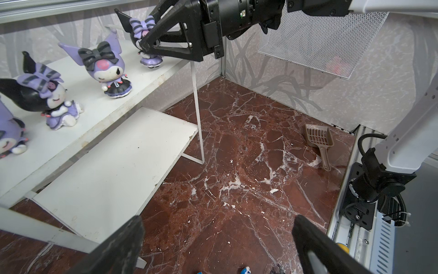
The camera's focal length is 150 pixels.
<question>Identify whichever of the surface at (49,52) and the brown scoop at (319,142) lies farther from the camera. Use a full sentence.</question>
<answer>Out of the surface at (49,52) and the brown scoop at (319,142), the one further from the camera is the brown scoop at (319,142).</answer>
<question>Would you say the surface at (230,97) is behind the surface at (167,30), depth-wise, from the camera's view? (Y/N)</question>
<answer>Y.</answer>
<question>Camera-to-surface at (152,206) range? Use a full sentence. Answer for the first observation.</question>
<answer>The picture puts the surface at (152,206) at a depth of 44.1 cm.</answer>
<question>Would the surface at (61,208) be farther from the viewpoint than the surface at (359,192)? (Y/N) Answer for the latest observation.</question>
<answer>N.</answer>
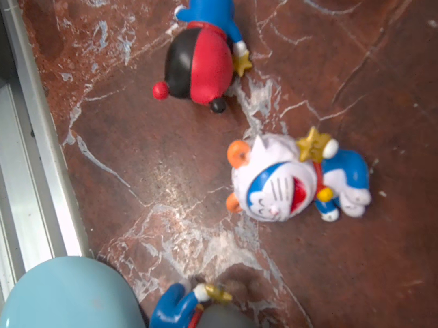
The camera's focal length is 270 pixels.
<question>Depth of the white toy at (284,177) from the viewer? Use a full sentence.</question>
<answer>The depth of the white toy at (284,177) is 9.0 cm.</answer>
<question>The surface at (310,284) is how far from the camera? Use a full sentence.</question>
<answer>The range from the camera to the surface at (310,284) is 10.7 cm.</answer>
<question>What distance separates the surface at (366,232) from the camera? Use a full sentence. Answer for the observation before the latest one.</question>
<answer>The distance from the camera to the surface at (366,232) is 39.4 cm.</answer>
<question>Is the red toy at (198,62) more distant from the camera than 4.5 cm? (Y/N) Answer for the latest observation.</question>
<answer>Y.</answer>
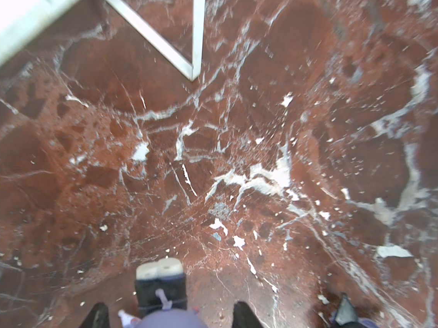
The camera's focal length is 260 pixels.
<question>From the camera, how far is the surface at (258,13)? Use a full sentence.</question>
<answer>The distance between the lens and the surface at (258,13) is 31.0 cm.</answer>
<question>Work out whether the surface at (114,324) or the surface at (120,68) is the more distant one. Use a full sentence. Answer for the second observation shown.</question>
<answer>Out of the surface at (114,324) and the surface at (120,68), the one further from the camera is the surface at (120,68).</answer>
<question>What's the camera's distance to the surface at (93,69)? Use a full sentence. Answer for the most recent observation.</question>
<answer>The range from the camera to the surface at (93,69) is 27.2 cm.</answer>
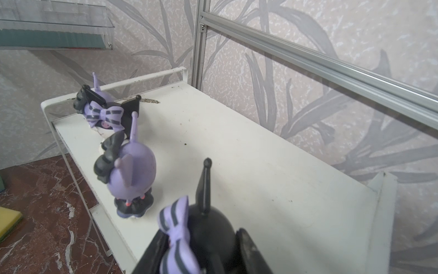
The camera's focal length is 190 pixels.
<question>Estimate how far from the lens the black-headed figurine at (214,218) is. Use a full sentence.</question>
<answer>From the viewpoint of this photo, the black-headed figurine at (214,218) is 8.4 cm away.</answer>
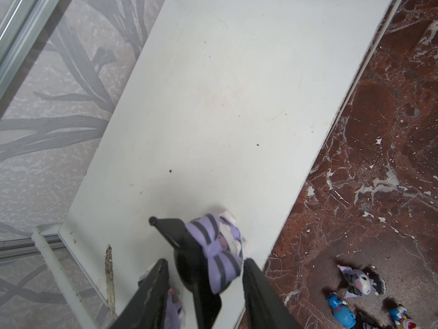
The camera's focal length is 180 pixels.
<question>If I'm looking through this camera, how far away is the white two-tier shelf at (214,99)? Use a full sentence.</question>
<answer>The camera depth at the white two-tier shelf at (214,99) is 15.3 cm.</answer>
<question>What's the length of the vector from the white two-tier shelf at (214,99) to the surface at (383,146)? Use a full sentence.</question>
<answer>The distance of the white two-tier shelf at (214,99) from the surface at (383,146) is about 40.7 cm.</answer>
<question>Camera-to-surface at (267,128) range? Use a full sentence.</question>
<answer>The surface at (267,128) appears at a camera distance of 13.4 cm.</answer>
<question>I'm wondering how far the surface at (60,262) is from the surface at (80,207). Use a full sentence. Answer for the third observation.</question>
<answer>Taking depth into account, the surface at (80,207) and the surface at (60,262) are 5.1 cm apart.</answer>
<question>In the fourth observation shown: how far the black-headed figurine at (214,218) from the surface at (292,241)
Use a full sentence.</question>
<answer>The 3D distance between the black-headed figurine at (214,218) and the surface at (292,241) comes to 9.3 cm.</answer>
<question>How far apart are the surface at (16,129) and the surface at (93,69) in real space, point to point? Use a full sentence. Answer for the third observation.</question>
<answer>A string stretched from the surface at (16,129) to the surface at (93,69) would measure 10.4 cm.</answer>
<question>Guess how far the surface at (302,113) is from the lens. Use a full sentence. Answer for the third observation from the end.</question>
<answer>The estimated depth of the surface at (302,113) from the camera is 28.4 cm.</answer>
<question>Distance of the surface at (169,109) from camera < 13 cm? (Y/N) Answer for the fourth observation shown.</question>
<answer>N.</answer>
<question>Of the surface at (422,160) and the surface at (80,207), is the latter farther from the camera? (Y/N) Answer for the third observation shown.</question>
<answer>N.</answer>
